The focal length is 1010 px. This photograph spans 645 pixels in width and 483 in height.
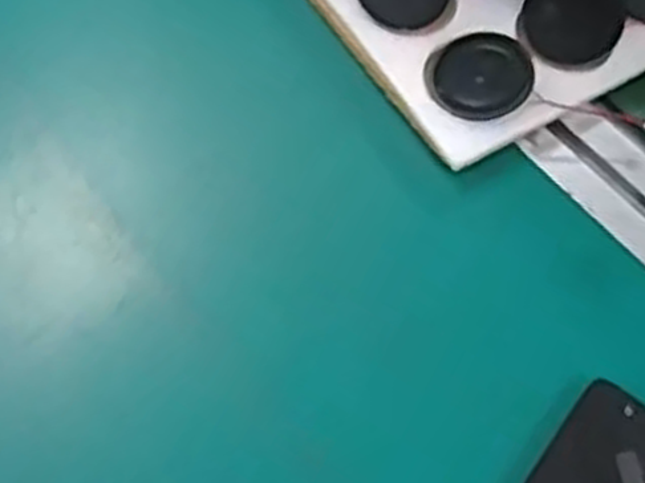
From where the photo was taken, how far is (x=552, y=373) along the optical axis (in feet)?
1.322

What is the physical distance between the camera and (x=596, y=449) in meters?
0.360

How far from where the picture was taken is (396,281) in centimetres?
41.3

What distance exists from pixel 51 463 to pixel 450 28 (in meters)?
0.239

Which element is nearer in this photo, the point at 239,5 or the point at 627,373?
the point at 627,373

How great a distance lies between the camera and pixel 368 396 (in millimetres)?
407

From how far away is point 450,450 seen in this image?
0.402 metres

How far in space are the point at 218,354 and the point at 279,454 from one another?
0.148ft

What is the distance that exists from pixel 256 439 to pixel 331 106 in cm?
13.9

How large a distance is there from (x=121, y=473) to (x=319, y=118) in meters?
0.161

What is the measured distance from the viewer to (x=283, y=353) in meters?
0.409

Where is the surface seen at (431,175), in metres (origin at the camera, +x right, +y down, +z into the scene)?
(0.045, -0.027, 0.414)

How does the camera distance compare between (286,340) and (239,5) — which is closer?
(286,340)

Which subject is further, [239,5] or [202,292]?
[239,5]

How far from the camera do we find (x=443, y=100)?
41.9 centimetres

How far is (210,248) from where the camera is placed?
41.4 cm

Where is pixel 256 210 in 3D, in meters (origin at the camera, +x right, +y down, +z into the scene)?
(-0.027, -0.013, 0.416)

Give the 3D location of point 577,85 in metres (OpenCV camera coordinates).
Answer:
(0.108, -0.066, 0.424)

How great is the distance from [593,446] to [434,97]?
0.152m

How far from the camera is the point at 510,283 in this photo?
0.410 metres

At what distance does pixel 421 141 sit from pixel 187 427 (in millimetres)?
148
